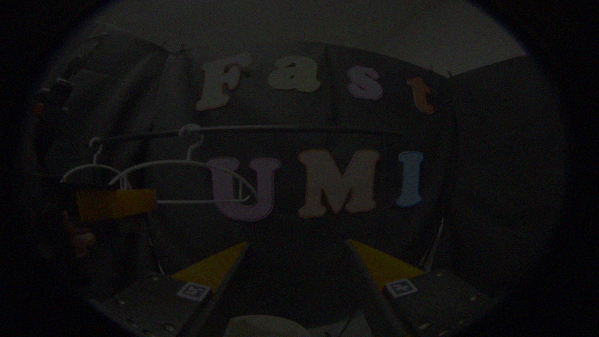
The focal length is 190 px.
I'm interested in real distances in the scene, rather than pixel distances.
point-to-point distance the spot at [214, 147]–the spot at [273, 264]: 63.5 centimeters.
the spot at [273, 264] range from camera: 69.7 centimeters.
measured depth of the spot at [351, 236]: 74.2 centimeters.
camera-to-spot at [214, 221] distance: 67.9 centimeters.
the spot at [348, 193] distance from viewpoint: 73.9 centimeters.
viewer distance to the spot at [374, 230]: 75.3 centimeters.
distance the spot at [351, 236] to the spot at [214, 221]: 60.6 centimeters.
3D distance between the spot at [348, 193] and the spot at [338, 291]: 59.4 centimeters.
